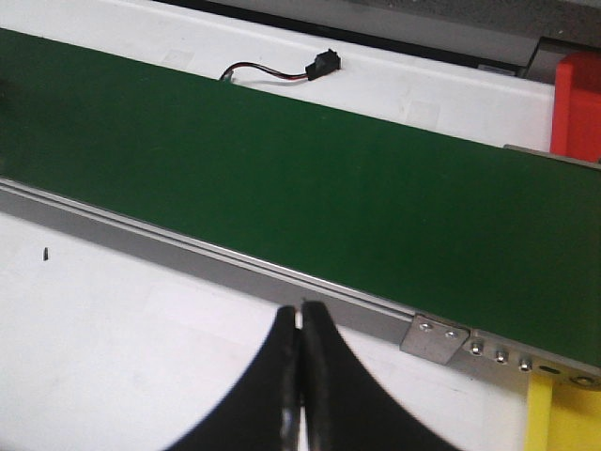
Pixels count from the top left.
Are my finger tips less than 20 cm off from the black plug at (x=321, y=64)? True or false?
False.
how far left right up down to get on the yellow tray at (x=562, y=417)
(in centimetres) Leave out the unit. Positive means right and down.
+17.3, +16.5
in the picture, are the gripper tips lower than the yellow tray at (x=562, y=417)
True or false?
False.
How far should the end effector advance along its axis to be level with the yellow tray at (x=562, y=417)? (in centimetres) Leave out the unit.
14.8
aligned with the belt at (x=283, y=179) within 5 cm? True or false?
True.
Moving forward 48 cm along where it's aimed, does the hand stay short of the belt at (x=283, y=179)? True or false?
False.
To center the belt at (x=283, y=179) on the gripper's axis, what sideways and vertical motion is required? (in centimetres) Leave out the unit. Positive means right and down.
-1.5, +2.5
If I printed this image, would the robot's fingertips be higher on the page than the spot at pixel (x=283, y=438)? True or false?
True.
